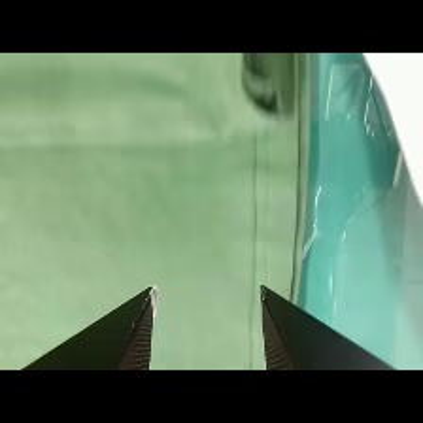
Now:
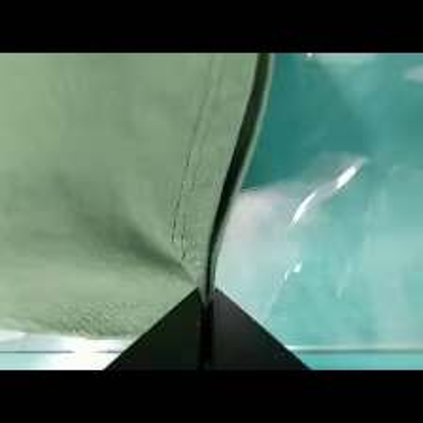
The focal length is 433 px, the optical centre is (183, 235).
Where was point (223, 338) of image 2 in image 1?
on the gripper
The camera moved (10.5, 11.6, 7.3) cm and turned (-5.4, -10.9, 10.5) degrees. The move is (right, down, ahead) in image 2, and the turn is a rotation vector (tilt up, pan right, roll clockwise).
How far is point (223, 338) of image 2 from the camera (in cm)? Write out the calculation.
In image 1: it moves with the camera, so can't triangulate
Depth by eye ≈ 12.0 cm
